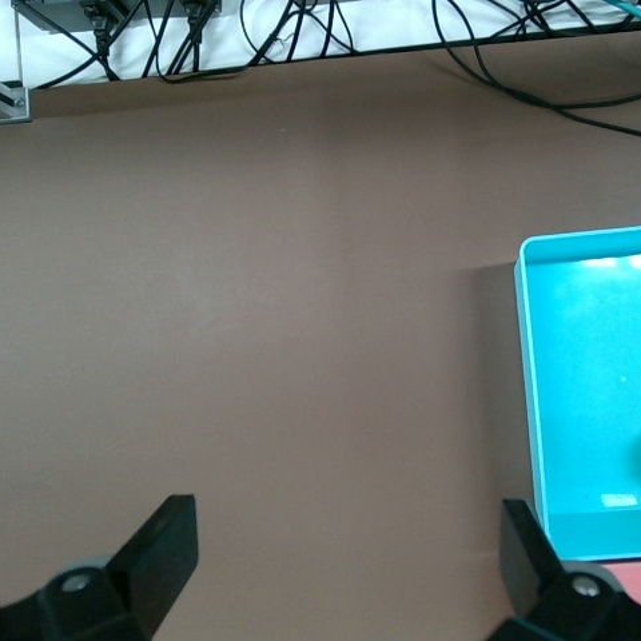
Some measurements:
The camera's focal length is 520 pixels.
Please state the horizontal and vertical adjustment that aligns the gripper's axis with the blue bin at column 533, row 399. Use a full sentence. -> Move the gripper 15.8cm to the right and 5.5cm down.
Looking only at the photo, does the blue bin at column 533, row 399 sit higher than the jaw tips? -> Yes.
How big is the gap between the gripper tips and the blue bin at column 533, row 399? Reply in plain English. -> Distance from the fingertips to the blue bin at column 533, row 399: 37.6cm.
